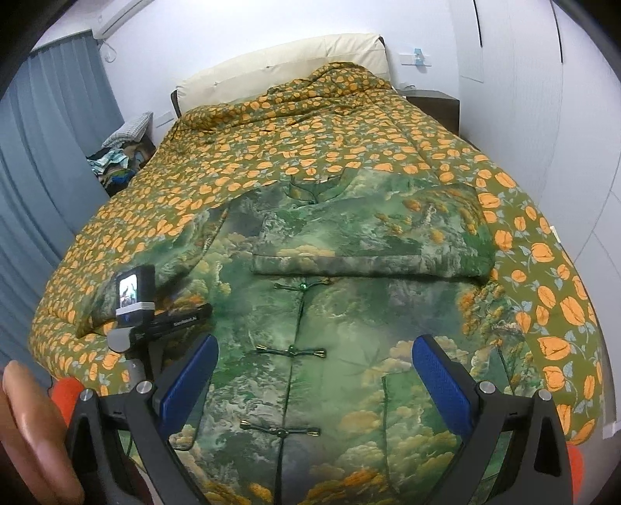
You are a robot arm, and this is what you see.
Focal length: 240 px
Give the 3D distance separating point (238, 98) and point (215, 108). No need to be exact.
322mm
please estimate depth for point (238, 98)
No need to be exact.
1362mm
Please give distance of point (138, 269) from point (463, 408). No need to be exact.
375mm
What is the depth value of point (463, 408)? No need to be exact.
60mm
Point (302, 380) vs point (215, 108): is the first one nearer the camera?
yes
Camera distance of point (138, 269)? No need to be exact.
276mm
